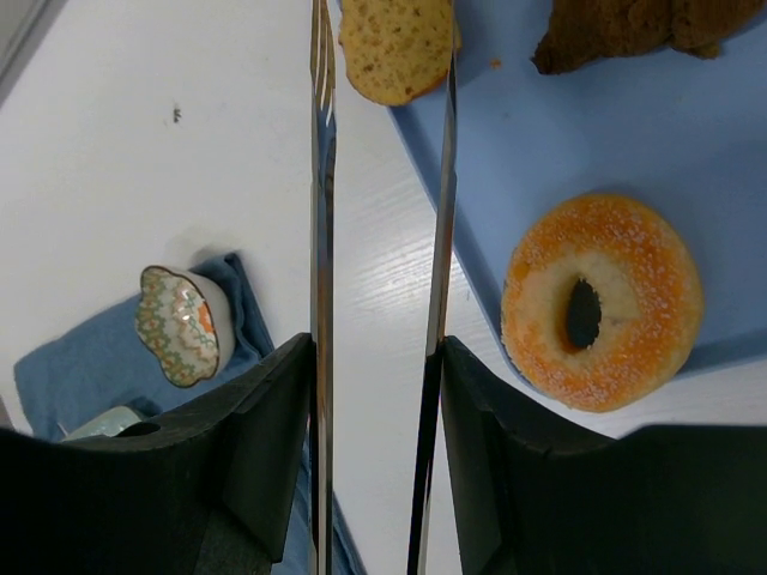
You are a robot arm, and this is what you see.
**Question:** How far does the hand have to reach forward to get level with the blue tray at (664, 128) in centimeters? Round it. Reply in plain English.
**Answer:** For the fingertips to be even with the blue tray at (664, 128), the arm must advance 10 centimetres.

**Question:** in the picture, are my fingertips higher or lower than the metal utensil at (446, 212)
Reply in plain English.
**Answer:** In the picture, the fingertips appear lower than the metal utensil at (446, 212).

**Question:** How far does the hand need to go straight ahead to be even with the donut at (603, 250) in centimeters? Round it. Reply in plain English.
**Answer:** In the gripper's forward direction, the gap from the tips to the donut at (603, 250) measures 6 centimetres.

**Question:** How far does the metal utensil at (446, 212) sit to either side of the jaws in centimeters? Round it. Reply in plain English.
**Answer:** The off-center distance of the metal utensil at (446, 212) from the gripper centerline is 3 centimetres to the right.

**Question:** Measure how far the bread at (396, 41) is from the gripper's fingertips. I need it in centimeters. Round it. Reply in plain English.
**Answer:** The separation between the fingertips and the bread at (396, 41) measures 16 centimetres.

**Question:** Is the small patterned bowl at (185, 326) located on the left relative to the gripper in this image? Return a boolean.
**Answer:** True

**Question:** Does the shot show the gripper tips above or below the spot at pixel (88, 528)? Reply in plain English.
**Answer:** In the shot, the gripper tips are above the spot at pixel (88, 528).

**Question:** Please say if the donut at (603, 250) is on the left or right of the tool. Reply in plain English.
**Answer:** From the hand's current position, the donut at (603, 250) is to the right.

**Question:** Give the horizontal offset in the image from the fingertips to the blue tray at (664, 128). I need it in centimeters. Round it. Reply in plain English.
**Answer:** Measured left/right from the fingertips, the blue tray at (664, 128) sits 12 centimetres to the right.

